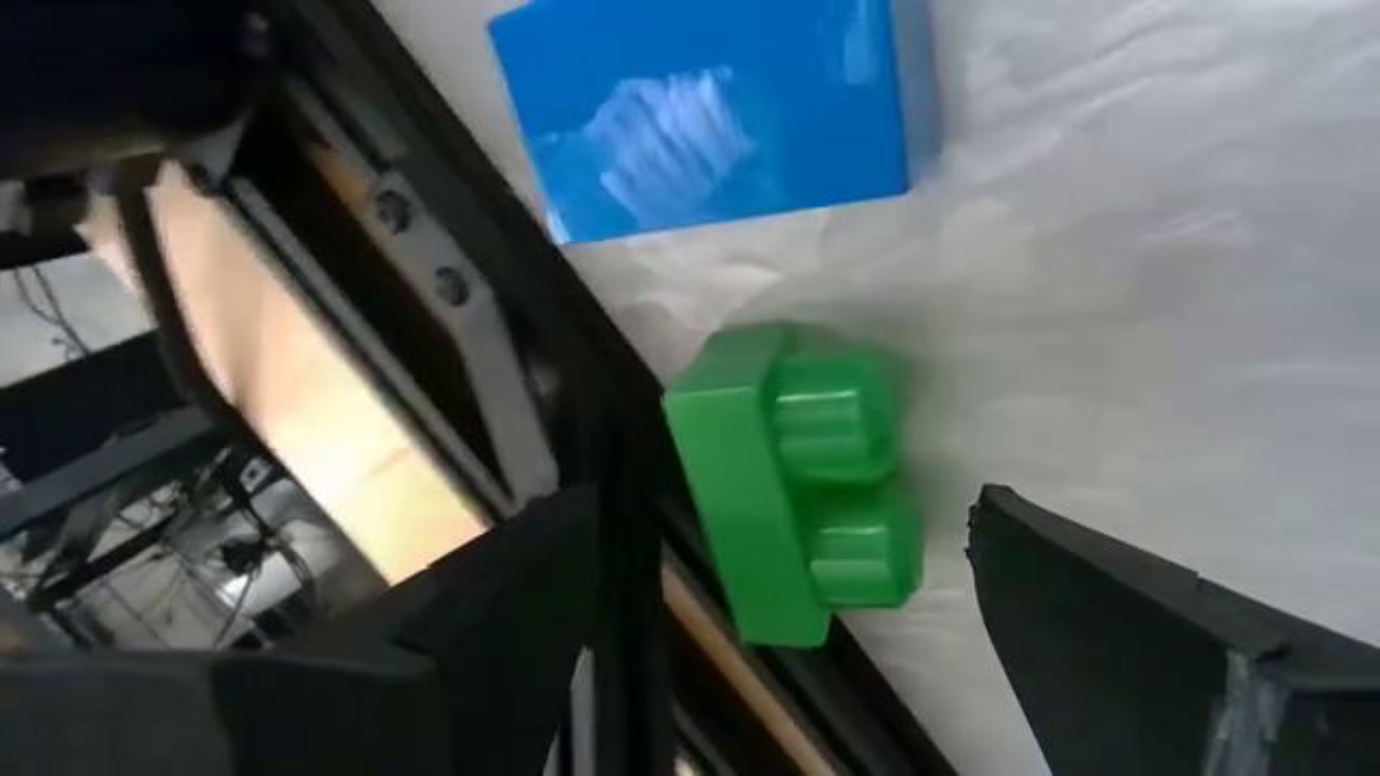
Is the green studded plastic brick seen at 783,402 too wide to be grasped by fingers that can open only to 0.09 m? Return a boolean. false
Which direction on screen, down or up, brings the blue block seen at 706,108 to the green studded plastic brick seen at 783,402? down
